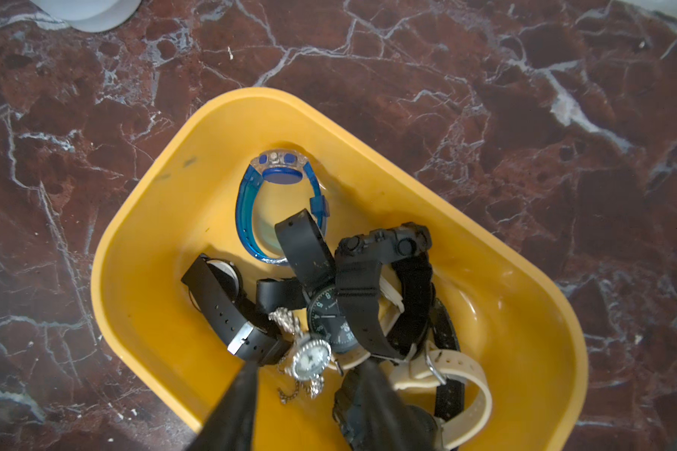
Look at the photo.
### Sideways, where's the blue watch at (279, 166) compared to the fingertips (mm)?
20 millimetres to the left

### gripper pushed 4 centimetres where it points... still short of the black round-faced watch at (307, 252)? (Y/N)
Y

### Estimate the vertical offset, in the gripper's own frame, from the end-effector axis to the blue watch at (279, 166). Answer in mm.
45 millimetres up

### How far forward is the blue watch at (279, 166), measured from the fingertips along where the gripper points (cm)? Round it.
about 11 centimetres

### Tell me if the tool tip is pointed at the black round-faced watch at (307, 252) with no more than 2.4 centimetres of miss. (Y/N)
Y

